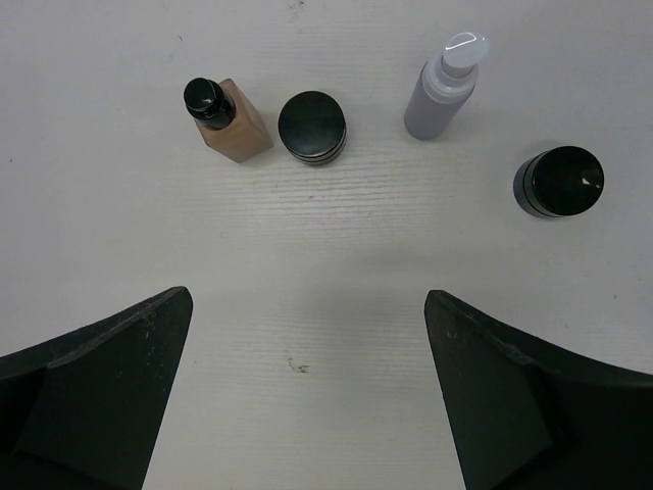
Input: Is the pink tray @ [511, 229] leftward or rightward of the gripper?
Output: This photo doesn't show any pink tray.
Input: Relative to my fingertips, how far to the side is the tan bottle @ [230, 120]?
Output: left 4.8 cm
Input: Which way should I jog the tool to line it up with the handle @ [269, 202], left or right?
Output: I don't see a handle.
